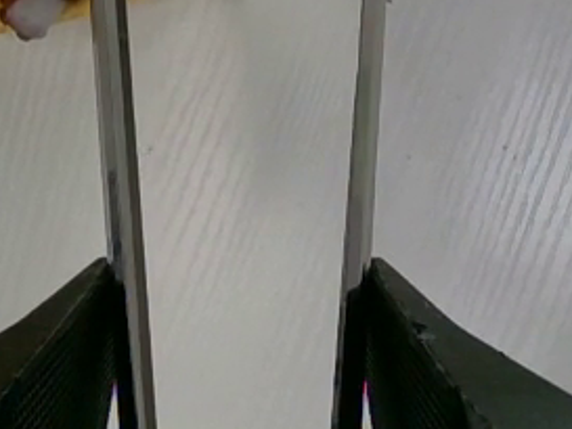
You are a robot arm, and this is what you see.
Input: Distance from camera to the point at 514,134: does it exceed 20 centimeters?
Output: Yep.
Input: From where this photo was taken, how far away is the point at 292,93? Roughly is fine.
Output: 26 centimeters.
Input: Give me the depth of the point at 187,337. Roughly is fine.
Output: 28 centimeters.
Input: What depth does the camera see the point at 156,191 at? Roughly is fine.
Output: 27 centimeters.
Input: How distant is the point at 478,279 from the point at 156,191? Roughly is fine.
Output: 11 centimeters.
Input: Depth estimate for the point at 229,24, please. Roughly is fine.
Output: 26 centimeters.
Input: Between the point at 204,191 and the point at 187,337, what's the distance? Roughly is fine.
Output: 5 centimeters.
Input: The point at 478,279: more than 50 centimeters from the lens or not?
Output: Nope.
